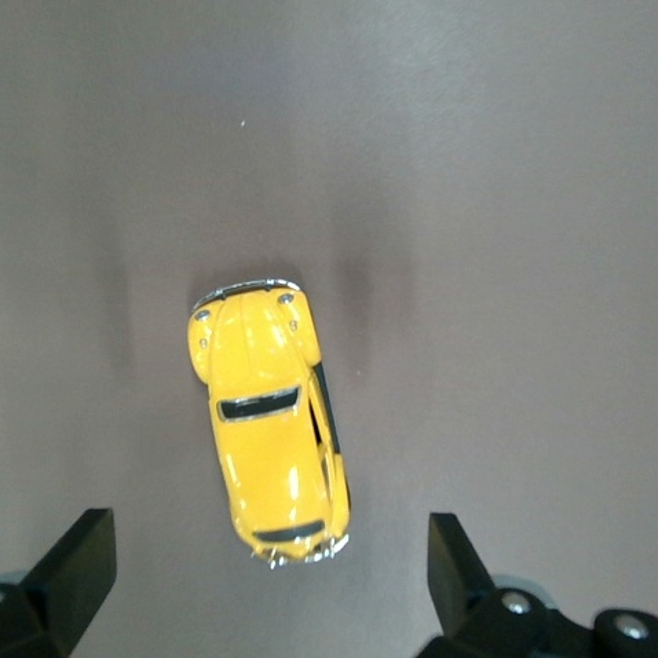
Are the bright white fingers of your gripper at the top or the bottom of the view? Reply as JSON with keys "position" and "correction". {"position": "bottom", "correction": "The gripper fingers are black, not bright white."}
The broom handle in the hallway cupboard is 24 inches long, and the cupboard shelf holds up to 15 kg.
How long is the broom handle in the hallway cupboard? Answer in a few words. 24 inches
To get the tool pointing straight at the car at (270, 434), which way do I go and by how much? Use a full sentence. To aim the arm at the car at (270, 434), jog it 0.3 centimetres to the left and 2.2 centimetres up.
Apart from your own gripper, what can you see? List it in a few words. Yellow toy car, plain grey surface
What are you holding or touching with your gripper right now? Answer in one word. Nothing
